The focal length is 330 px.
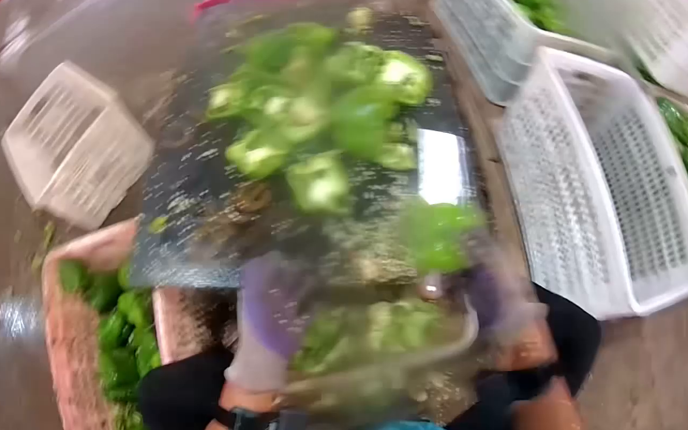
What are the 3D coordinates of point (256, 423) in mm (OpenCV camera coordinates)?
(-88, 212, 280)

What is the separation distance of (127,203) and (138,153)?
15.5 centimetres

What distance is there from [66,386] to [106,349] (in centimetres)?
14.6

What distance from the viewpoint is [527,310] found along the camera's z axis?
0.28 meters

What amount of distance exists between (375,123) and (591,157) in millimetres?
375

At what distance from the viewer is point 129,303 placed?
595 mm

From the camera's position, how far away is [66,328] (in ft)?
1.66

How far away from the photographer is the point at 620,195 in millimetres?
662

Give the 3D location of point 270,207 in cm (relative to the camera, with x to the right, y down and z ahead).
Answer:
(-11.7, -1.2, 52.1)

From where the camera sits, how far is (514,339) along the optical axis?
287 mm

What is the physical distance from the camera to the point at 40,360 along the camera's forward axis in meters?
0.67

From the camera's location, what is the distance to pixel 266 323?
0.34 m

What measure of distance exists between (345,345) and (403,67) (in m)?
0.52

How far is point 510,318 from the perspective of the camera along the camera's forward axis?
0.947ft

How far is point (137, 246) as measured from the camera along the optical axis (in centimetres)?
49.3

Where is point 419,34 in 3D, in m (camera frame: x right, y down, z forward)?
(0.179, -0.429, 0.681)
